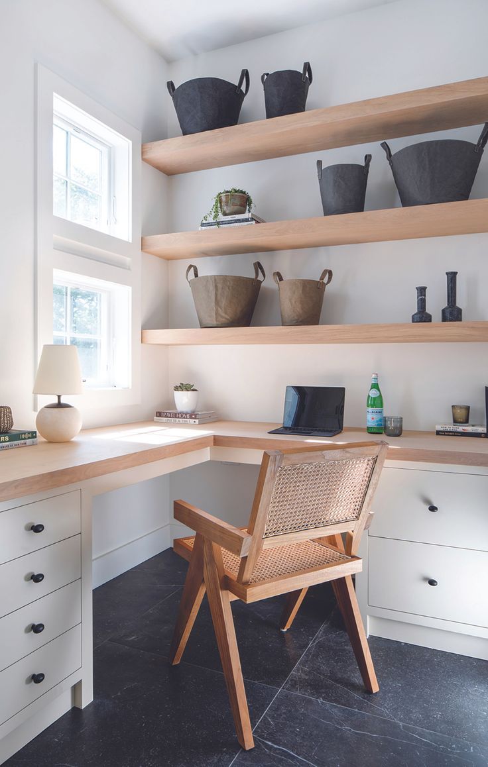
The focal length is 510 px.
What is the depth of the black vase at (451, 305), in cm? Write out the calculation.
Opposite edges: (451, 271), (451, 322)
Real span: about 22.4 cm
Apparent span = 322 - 271 = 51 px
Depth = focal length * real span / apparent span = 510 * 22.4 / 51 = 224.0 cm
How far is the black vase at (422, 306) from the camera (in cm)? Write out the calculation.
Opposite edges: (421, 286), (421, 323)
Real span: about 16.5 cm
Apparent span = 323 - 286 = 37 px
Depth = focal length * real span / apparent span = 510 * 16.5 / 37 = 227.4 cm
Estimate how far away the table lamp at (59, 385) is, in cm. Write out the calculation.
Opposite edges: (59, 344), (55, 442)
Real span: about 37.0 cm
Apparent span = sqrt((59 - 55)^2 + (442 - 344)^2) = 98 px
Depth = focal length * real span / apparent span = 510 * 37.0 / 98 = 192.6 cm
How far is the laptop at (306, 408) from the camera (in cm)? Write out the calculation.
Opposite edges: (269, 432), (341, 432)
Real span: about 34.7 cm
Apparent span = 341 - 269 = 72 px
Depth = focal length * real span / apparent span = 510 * 34.7 / 72 = 245.8 cm
